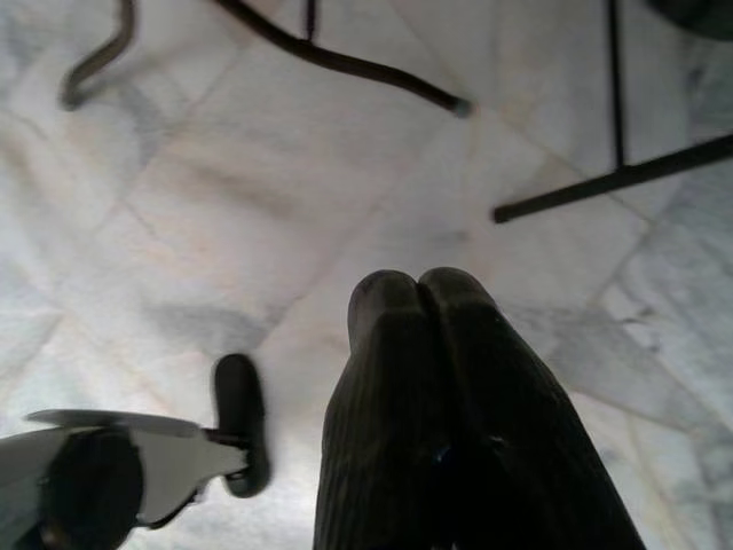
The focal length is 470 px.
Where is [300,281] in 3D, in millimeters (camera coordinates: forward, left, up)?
(664, 96, -13)

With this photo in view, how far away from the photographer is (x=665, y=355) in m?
0.63

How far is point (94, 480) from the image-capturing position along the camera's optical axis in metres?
0.32

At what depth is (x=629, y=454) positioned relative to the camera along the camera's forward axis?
626 millimetres

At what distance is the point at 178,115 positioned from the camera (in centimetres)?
70.7

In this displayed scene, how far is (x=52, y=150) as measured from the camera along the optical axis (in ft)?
2.39

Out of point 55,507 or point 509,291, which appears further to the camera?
point 509,291

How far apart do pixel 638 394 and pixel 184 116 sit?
30.14 inches

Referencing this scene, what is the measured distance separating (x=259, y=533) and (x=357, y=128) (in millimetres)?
586

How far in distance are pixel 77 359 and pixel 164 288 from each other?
171mm

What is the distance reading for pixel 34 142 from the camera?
28.90 inches

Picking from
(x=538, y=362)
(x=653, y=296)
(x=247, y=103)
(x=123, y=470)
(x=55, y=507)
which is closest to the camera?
(x=538, y=362)

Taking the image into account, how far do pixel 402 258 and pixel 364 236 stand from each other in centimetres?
6.2

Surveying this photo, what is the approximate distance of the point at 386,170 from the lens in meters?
0.67

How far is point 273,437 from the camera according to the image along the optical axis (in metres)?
0.65

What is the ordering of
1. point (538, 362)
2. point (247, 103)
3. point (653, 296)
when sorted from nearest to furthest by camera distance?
point (538, 362), point (653, 296), point (247, 103)

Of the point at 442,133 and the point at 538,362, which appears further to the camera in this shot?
the point at 442,133

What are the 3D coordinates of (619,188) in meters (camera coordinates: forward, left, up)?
(0.495, -0.268, 0.090)

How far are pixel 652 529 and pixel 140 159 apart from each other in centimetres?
89.4

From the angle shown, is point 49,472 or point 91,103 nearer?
point 49,472

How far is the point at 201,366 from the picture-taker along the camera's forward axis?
2.195 feet

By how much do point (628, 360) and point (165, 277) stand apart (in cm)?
66.6

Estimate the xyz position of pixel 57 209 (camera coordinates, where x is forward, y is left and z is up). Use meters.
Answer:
(0.718, 0.482, 0.098)
